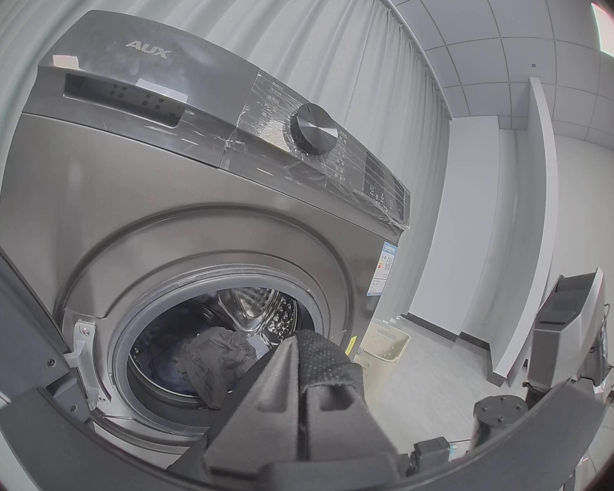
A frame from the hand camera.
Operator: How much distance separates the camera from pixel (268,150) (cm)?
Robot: 17.5 centimetres
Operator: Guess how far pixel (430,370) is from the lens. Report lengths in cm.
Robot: 113.6 centimetres
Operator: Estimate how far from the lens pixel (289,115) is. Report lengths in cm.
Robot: 18.0 centimetres
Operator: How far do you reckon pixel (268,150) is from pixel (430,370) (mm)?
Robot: 1706 millimetres
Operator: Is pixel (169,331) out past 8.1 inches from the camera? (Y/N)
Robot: Y
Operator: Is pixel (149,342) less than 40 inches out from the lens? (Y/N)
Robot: Y
